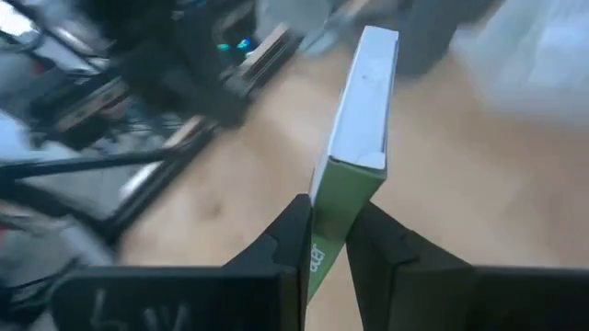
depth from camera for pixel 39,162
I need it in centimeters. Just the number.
50.4
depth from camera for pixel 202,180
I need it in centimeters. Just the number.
53.8
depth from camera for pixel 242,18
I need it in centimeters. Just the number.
25.9
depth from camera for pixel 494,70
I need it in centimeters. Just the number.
28.2
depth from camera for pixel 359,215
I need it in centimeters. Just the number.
8.7
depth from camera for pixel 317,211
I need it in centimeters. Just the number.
9.1
